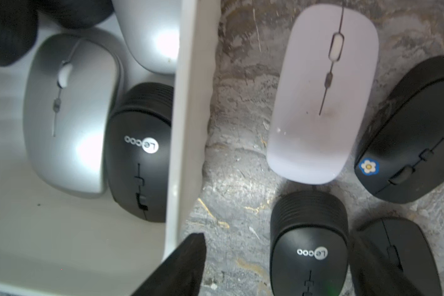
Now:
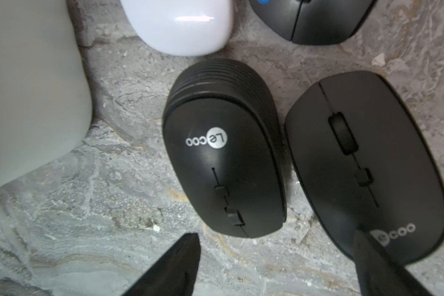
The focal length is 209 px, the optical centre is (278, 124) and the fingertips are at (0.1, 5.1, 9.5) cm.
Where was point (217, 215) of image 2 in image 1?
[293, 294]
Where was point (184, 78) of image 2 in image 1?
[300, 204]
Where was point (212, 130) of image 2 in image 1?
[320, 248]
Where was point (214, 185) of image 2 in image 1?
[306, 280]
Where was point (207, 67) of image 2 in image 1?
[317, 199]
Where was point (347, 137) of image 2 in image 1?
[396, 262]
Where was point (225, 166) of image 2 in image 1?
[319, 270]
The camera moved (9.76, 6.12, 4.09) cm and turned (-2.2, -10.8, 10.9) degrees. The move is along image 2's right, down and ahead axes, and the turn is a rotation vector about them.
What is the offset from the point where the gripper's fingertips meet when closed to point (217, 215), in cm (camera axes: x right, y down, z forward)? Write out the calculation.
Same point in image 1: (293, 294)
Lens distortion: small
With the camera's turn undone = (293, 294) rotated by (2.2, 10.8, -10.9) degrees = (365, 279)
Disparity in x = 365 - 217 = 148 px
Pixels from centre = 365 - 278 = 87 px
Depth = (focal length × move right - pixels from centre × move ahead) / disparity = (209 × 9.76 - 87 × 4.09) / 148 = (2039.84 - 355.83) / 148 = 1684.01 / 148 = 11.4 cm
Right of the camera ≈ -3.3 cm
Down from the camera ≈ 4.6 cm
Offset = (right, down, depth) - fingertips = (-3.3, 4.6, 11.4) - (0.1, 5.1, 9.5) = (-3.4, -0.5, 1.9) cm
If I closed now, would that point be between the fingertips? no
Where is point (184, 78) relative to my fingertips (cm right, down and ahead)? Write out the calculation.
Same point in image 1: (300, 204)
Lens distortion: small
With the camera's turn undone = (300, 204) rotated by (2.2, 10.8, -10.9) degrees = (355, 189)
Disparity in x = 355 - 184 = 171 px
Pixels from centre = 355 - 278 = 77 px
Depth = (focal length × move right - pixels from centre × move ahead) / disparity = (209 × 9.76 - 77 × 4.09) / 171 = (2039.84 - 314.93) / 171 = 1724.91 / 171 = 10.1 cm
Right of the camera = (x - centre x) × depth / focal length = (184 - 278) × 10.1 / 209 = -4.5 cm
Down from the camera = (y - centre y) × depth / focal length = (78 - 124) × 10.1 / 209 = -2.2 cm
Offset = (right, down, depth) - fingertips = (-4.5, -2.2, 10.1) - (0.1, 5.1, 9.5) = (-4.6, -7.3, 0.6) cm
If I closed now, would that point be between the fingertips? no
